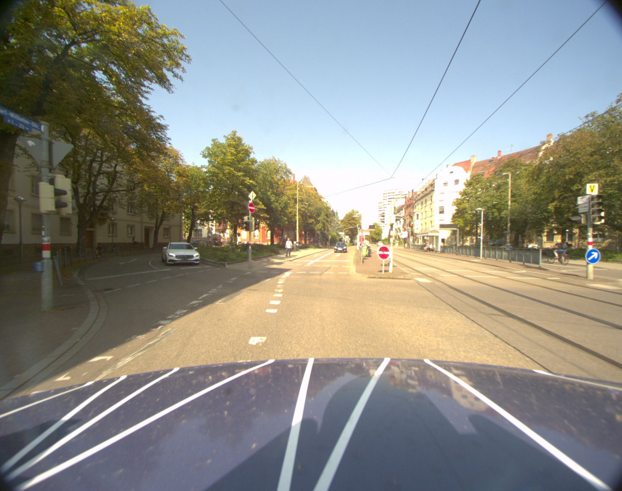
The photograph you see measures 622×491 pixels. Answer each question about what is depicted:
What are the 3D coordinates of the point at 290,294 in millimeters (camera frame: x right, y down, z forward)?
(-631, 1544, 7052)

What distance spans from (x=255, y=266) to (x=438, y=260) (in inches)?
574

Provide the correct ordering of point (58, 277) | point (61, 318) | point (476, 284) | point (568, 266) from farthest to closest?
point (568, 266) > point (58, 277) > point (476, 284) > point (61, 318)

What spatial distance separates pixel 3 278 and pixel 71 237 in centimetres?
1785

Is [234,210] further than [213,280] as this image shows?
Yes

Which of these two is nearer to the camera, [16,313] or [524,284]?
[16,313]

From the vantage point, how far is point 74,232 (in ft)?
73.1

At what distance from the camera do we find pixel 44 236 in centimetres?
1906

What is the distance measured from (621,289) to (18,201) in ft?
89.7

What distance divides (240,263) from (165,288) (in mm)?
7247

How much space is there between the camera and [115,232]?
2821 centimetres

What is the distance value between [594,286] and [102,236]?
128ft

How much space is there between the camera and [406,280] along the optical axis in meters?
8.73

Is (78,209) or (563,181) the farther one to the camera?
(78,209)

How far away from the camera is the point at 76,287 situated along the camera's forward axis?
25.6ft

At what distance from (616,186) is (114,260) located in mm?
36843

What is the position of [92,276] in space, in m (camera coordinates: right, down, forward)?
(-10.20, 1.47, 10.51)

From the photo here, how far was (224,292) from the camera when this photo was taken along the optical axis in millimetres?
7303

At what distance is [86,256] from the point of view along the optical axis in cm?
1864

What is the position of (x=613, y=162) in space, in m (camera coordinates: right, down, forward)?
(20.15, -5.50, 14.86)

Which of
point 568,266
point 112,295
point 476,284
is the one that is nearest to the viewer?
point 112,295

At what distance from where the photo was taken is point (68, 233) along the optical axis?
71.5ft

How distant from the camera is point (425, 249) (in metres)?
30.8
